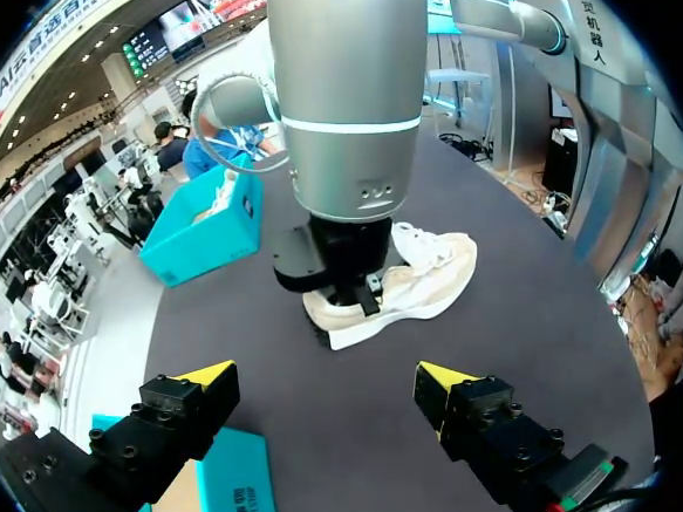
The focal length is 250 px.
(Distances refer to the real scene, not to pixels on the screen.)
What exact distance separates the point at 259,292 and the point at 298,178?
362 millimetres

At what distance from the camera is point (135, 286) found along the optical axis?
670 mm

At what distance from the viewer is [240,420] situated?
301 mm

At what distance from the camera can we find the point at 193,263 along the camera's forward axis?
540 mm

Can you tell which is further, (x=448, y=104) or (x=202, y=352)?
(x=448, y=104)

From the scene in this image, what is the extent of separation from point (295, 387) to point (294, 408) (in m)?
0.034

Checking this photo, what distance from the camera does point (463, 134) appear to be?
2446 millimetres

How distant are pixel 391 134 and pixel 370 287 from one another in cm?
16.5

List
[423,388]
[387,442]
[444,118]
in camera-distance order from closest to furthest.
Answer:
[423,388], [387,442], [444,118]

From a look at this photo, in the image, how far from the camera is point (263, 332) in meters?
0.411

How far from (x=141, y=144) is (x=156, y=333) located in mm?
7799

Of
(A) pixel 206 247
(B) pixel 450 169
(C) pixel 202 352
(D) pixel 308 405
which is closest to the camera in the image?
(D) pixel 308 405

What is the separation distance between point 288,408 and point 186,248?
1.404 feet

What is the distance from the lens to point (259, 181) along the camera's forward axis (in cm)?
79.0

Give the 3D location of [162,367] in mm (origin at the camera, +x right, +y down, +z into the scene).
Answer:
(-392, 239, 397)

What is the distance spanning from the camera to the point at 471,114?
232.3 centimetres

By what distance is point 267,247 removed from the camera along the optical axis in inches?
22.47

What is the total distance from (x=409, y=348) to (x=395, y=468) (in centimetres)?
17.3

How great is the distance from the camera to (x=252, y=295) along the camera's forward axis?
477 millimetres

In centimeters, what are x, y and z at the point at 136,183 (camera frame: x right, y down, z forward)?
(-438.1, -168.1, 383.3)

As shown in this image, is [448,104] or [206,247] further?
[448,104]

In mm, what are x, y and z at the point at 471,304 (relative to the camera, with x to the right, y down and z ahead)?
(208, 73, 351)
